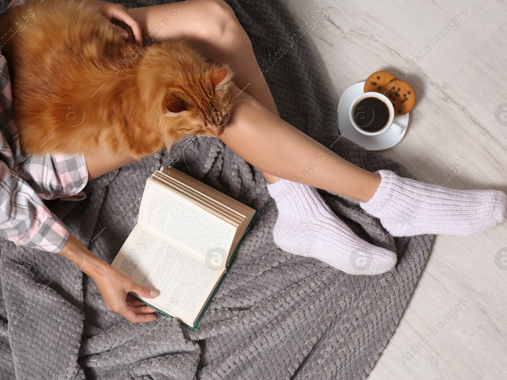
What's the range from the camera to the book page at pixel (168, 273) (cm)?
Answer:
~80.8 centimetres
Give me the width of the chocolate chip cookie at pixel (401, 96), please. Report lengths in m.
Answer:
~0.070 metres
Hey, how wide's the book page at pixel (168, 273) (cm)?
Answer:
~12.2 centimetres
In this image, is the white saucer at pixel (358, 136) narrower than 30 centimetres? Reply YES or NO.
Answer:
YES
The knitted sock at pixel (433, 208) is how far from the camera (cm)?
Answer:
~78.2 centimetres
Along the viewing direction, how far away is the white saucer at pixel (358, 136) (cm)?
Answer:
~87.0 centimetres
